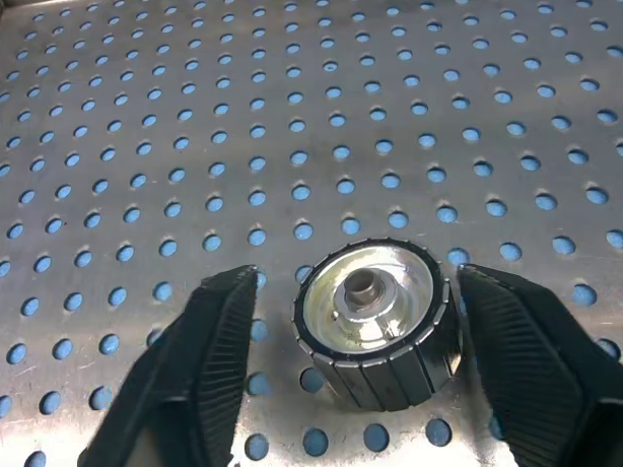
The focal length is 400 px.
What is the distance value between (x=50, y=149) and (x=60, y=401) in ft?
0.364

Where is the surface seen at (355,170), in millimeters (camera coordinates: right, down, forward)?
(16, -23, 145)

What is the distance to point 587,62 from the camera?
0.516 ft

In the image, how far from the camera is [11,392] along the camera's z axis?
4.76 inches

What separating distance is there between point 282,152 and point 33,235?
3.94 inches

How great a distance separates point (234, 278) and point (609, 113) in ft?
0.481

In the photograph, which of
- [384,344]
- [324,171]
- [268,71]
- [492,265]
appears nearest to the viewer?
[384,344]

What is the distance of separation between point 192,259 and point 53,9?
0.203 metres

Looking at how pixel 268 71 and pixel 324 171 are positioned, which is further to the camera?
pixel 268 71

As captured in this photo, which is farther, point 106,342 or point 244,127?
point 244,127

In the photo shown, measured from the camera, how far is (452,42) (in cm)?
17.3

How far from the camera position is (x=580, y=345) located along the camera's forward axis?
65 millimetres

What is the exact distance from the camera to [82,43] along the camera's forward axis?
0.214 meters

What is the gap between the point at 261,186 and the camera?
0.484 ft

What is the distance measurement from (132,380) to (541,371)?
0.220 ft

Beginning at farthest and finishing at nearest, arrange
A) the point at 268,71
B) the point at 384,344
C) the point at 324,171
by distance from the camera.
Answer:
the point at 268,71 > the point at 324,171 > the point at 384,344

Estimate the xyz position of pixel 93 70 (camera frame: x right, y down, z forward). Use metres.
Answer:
(-0.110, -0.082, 0.199)

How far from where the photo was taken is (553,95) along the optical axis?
0.151 metres

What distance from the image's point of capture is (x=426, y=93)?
0.523 ft

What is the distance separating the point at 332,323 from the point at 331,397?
1.07 inches

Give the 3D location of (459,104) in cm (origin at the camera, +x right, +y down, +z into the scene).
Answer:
(5.8, -5.1, 15.7)

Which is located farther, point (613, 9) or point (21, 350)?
point (613, 9)

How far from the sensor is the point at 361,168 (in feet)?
0.477
